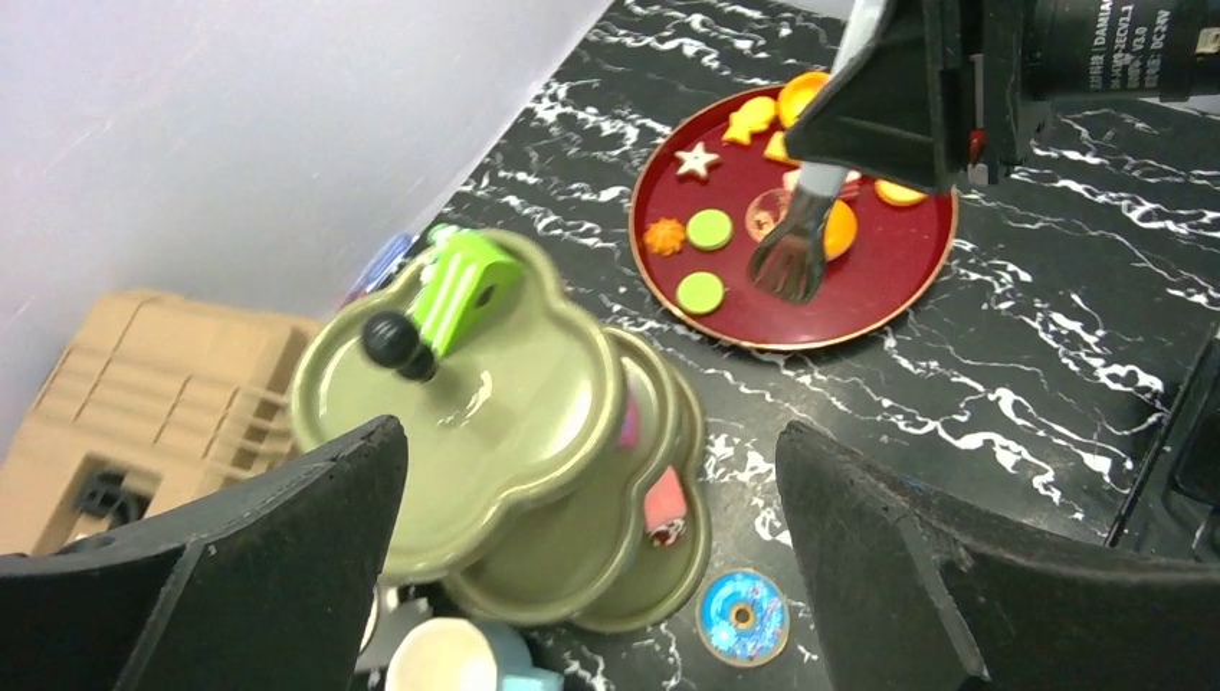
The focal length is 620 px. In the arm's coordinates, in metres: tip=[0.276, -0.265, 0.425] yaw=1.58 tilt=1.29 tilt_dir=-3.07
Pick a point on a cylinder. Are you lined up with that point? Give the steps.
Cylinder: pixel (1132, 49)
Going straight down, the gripper lands at: (700, 562)
Offset right in the picture: about 0.157 m
Offset up in the picture: about 0.108 m
Picture right, in the arm's axes = (cos(yaw), sin(yaw)) = (cos(1.58), sin(1.58)) = (-0.009, 1.000)
Picture up, in the arm's axes = (-sin(yaw), cos(yaw)) = (-1.000, -0.009)
Move = offset right * picture right + offset up * picture up = 0.157 * (-0.009, 1.000) + 0.108 * (-1.000, -0.009) = (-0.109, 0.156) m
Goal = tip + move = (0.276, -0.265) + (-0.109, 0.156) = (0.167, -0.109) m
Distance to move = sqrt((-0.109)^2 + 0.156^2) = 0.190 m
Lined up (within 0.02 m)? 0.190 >= 0.02, so no
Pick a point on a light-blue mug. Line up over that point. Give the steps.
Light-blue mug: pixel (459, 654)
Going straight down, the gripper lands at: (700, 562)
Offset right in the picture: about -0.164 m
Offset up in the picture: about -0.065 m
Picture right, in the arm's axes = (cos(yaw), sin(yaw)) = (cos(1.58), sin(1.58)) = (-0.009, 1.000)
Picture up, in the arm's axes = (-sin(yaw), cos(yaw)) = (-1.000, -0.009)
Move = offset right * picture right + offset up * picture up = -0.164 * (-0.009, 1.000) + (-0.065) * (-1.000, -0.009) = (0.066, -0.163) m
Goal = tip + move = (0.276, -0.265) + (0.066, -0.163) = (0.342, -0.428) m
Distance to move = sqrt(0.066^2 + (-0.163)^2) = 0.176 m
Lined up before moving (within 0.02 m)? 0.176 >= 0.02, so no
